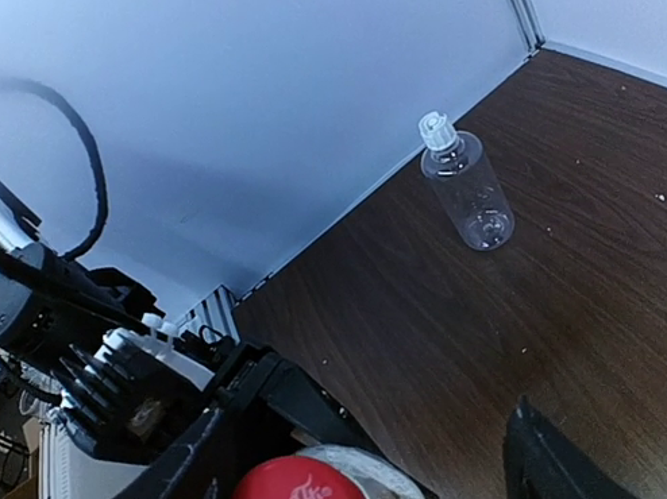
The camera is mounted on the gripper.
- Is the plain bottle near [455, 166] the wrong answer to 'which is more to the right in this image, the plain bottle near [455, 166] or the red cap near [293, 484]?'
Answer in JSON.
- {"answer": "no"}
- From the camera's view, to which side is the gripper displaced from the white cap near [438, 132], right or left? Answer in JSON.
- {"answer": "left"}
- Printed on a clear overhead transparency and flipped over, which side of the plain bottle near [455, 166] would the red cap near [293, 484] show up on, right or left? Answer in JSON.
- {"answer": "right"}
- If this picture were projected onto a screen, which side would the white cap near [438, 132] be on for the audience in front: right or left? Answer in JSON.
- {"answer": "right"}
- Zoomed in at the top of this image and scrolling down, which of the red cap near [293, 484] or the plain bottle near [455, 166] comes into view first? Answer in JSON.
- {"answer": "the plain bottle"}
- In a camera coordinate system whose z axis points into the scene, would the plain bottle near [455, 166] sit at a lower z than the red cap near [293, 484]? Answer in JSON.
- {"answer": "no"}
